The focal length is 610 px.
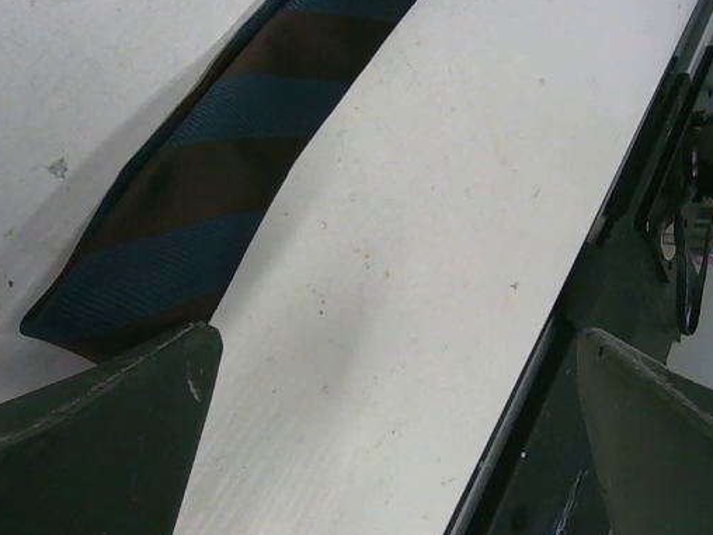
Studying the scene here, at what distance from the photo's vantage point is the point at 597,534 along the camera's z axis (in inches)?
14.80

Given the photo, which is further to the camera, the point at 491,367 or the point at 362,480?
the point at 491,367

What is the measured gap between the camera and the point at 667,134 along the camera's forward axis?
1.347 ft

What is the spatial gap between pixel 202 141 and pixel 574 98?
238 millimetres

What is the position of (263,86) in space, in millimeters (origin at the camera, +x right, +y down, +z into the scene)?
(-27, -53, 181)

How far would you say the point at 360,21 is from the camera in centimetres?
20.7

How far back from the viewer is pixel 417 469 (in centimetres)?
26.4

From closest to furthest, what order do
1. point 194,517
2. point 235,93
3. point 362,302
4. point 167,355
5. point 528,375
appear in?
point 167,355
point 235,93
point 194,517
point 362,302
point 528,375

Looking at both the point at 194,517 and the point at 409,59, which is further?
the point at 409,59

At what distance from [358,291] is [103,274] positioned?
0.346 feet

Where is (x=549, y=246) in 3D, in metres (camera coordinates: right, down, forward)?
(0.105, -0.011, 0.322)

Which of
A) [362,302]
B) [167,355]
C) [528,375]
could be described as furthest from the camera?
[528,375]

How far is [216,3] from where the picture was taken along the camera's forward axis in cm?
18.9

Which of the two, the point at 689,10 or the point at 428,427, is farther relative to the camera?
the point at 689,10

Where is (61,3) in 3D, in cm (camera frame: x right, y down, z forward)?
(-7.5, -6.7, 16.2)

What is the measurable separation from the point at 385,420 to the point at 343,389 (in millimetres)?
29

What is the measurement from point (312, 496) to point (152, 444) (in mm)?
123

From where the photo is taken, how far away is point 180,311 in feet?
0.520

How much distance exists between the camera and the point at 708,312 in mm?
494

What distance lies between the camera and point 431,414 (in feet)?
0.875

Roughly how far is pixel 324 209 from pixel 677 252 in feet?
1.024

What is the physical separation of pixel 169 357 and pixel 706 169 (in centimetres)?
41.9

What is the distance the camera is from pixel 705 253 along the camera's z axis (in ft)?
1.527
